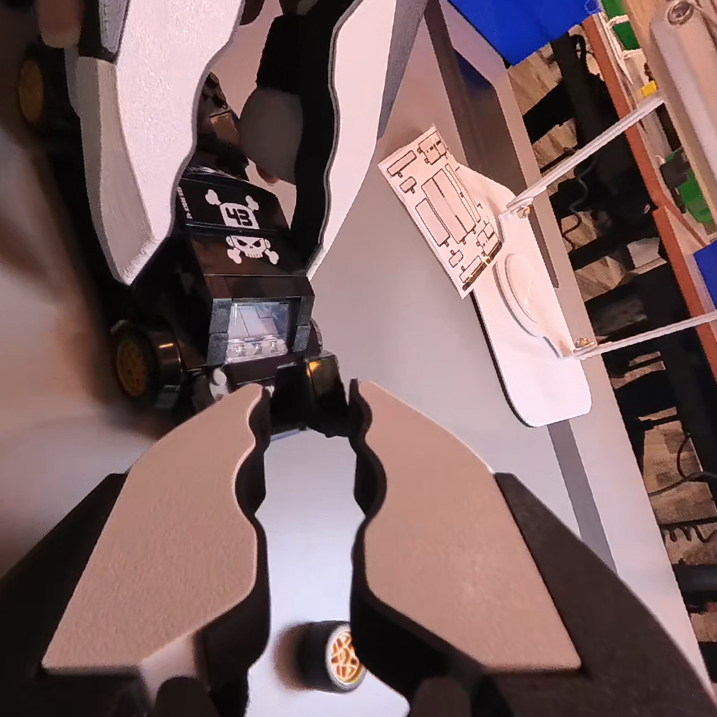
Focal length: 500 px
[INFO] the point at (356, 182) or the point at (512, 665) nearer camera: the point at (512, 665)
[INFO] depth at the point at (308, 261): 19.1 centimeters
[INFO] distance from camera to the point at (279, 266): 17.8 centimeters
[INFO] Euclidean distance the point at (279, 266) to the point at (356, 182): 4.1 centimeters
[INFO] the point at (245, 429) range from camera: 10.4 centimeters
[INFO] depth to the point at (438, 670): 6.2 centimeters
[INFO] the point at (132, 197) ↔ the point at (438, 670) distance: 12.8 centimeters
